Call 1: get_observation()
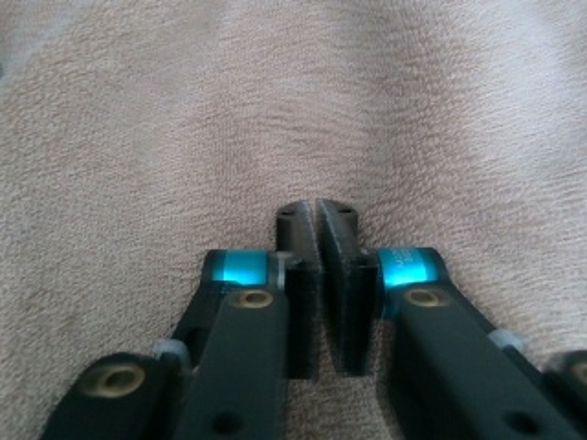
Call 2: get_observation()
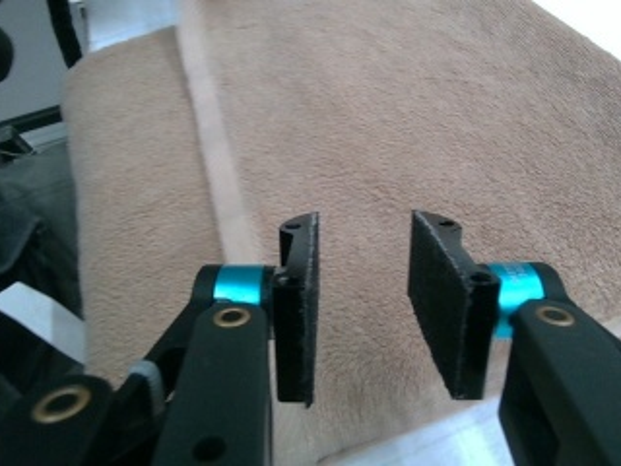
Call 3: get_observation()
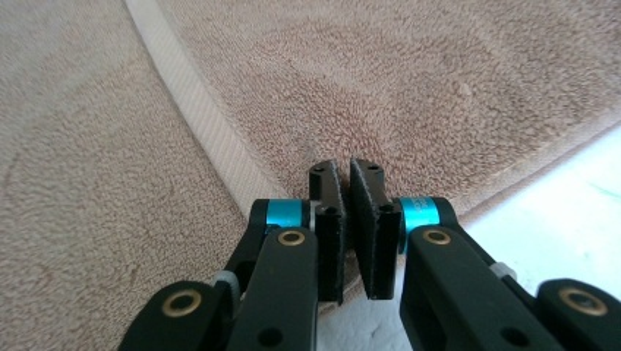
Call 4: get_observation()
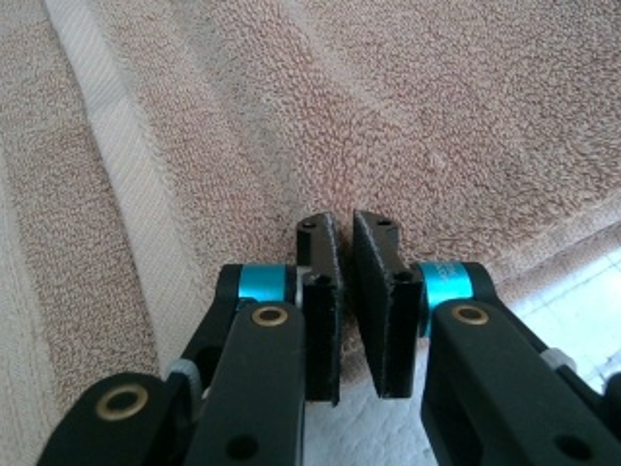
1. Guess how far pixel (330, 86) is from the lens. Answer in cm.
15
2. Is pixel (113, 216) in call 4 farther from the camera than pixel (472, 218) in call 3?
yes
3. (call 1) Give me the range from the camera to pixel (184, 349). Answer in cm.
7
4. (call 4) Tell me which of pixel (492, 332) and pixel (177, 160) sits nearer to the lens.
pixel (492, 332)
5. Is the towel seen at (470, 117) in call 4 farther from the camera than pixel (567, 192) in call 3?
yes
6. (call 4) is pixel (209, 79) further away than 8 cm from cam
yes
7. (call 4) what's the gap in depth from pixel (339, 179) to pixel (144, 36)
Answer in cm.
4
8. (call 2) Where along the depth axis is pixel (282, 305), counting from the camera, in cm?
8
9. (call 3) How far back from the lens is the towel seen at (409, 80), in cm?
15
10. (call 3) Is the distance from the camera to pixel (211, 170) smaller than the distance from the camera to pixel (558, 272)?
no
